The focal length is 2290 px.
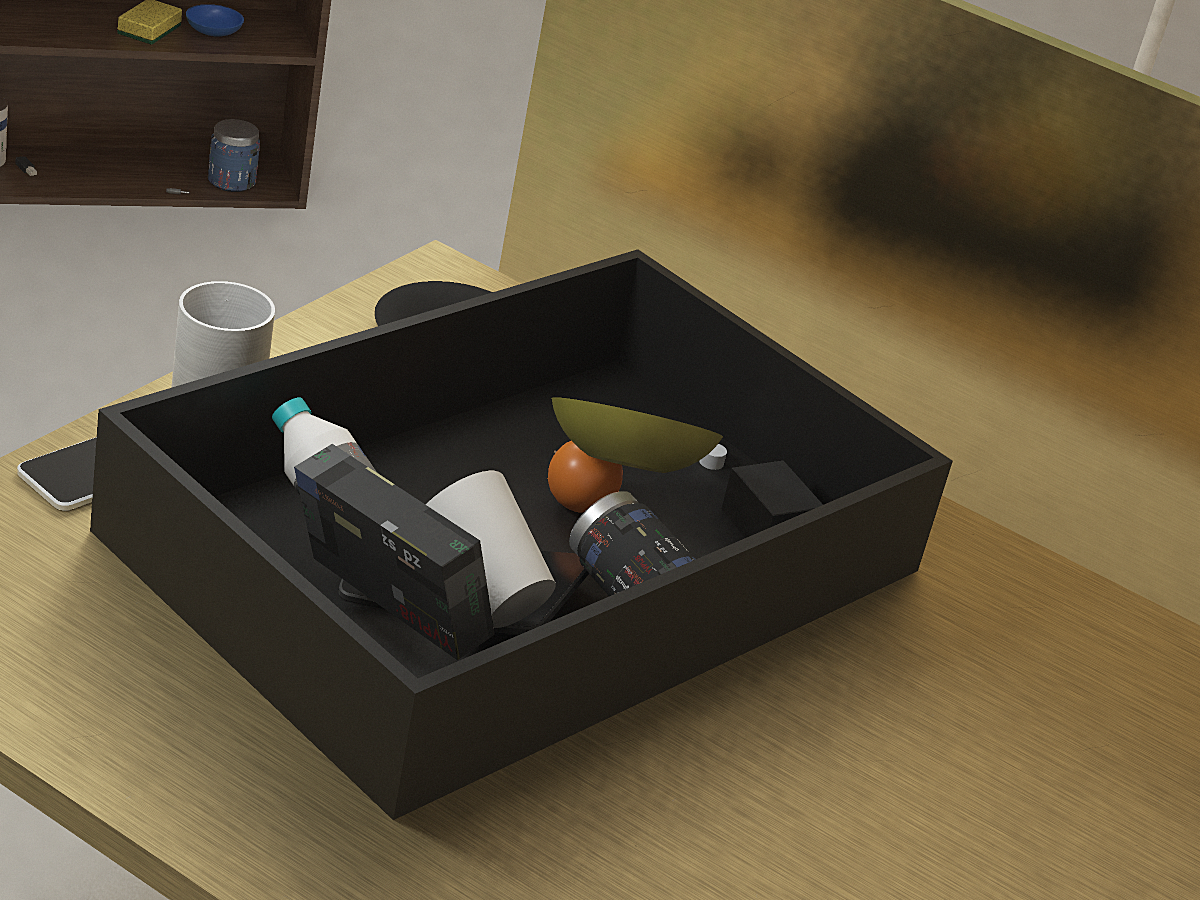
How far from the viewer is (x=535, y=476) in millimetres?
2054

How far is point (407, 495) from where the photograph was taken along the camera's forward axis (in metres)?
1.721

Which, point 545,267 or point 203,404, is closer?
point 203,404

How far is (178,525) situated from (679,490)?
0.502 meters

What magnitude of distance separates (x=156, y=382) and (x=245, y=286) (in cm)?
12.8

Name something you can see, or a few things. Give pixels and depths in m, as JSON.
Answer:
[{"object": "box", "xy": [765, 496], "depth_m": 2.008}, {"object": "cap", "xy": [715, 458], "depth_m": 2.108}]

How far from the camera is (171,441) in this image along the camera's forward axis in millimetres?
1871

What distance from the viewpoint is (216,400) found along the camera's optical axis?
6.178 ft

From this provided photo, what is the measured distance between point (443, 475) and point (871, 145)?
1.814ft

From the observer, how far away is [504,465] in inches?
81.08

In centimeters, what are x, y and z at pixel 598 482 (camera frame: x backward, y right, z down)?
(-198.1, -0.1, 2.8)

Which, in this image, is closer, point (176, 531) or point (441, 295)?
point (176, 531)

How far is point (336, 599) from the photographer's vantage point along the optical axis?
6.089ft

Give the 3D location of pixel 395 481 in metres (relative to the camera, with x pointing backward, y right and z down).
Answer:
(-2.008, -0.179, 0.028)

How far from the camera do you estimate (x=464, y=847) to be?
1.649 meters

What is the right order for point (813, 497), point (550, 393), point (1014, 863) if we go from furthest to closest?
point (550, 393) → point (813, 497) → point (1014, 863)

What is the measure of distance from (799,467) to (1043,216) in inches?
13.30

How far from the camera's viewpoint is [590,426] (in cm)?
189.3
